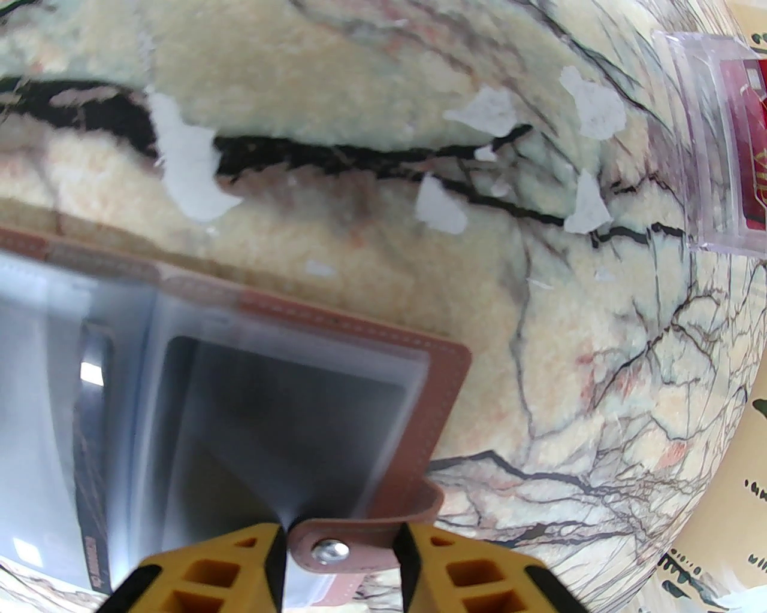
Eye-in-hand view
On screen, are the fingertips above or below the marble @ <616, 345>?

below

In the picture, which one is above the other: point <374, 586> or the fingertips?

the fingertips

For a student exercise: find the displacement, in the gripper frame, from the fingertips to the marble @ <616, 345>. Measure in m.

right by 0.100 m, up by 0.015 m, forward by 0.048 m

